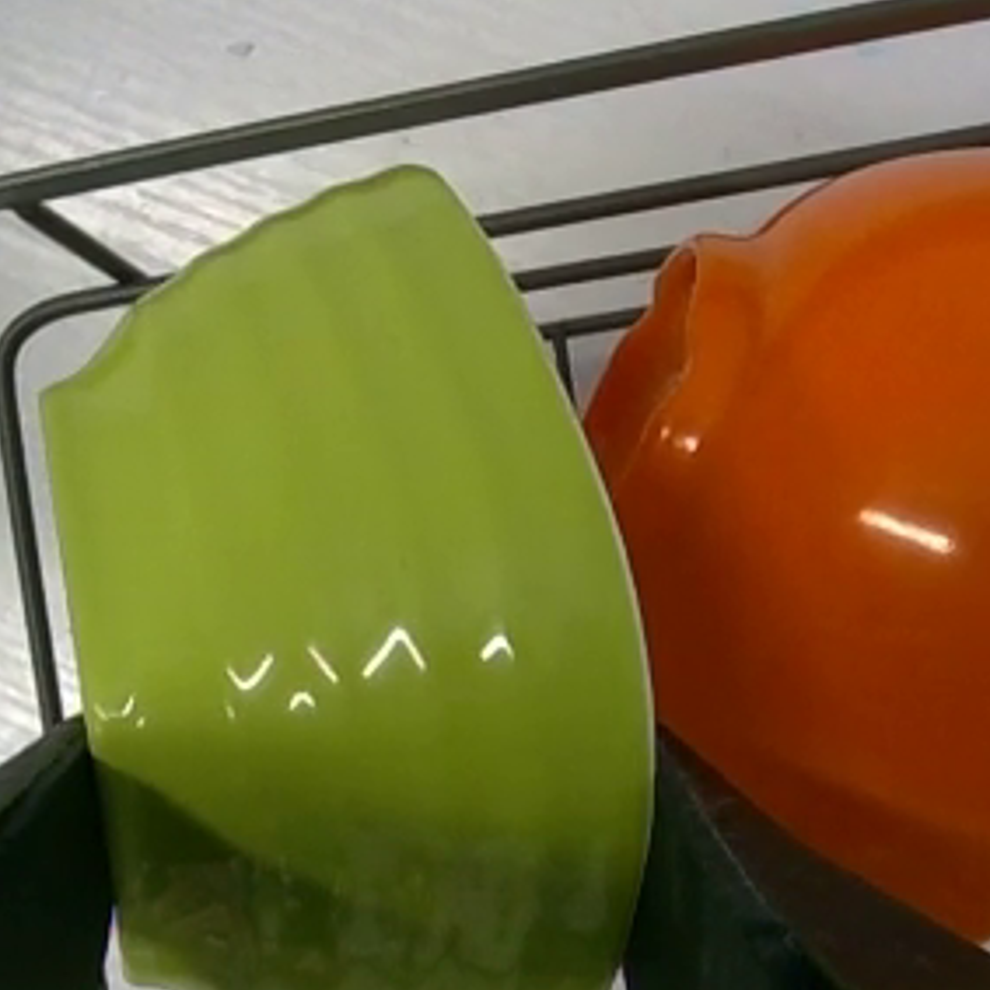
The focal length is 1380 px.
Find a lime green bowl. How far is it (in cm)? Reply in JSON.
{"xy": [355, 606], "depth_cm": 12.4}
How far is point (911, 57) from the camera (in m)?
0.26
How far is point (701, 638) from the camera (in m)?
0.16
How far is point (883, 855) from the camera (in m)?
0.16
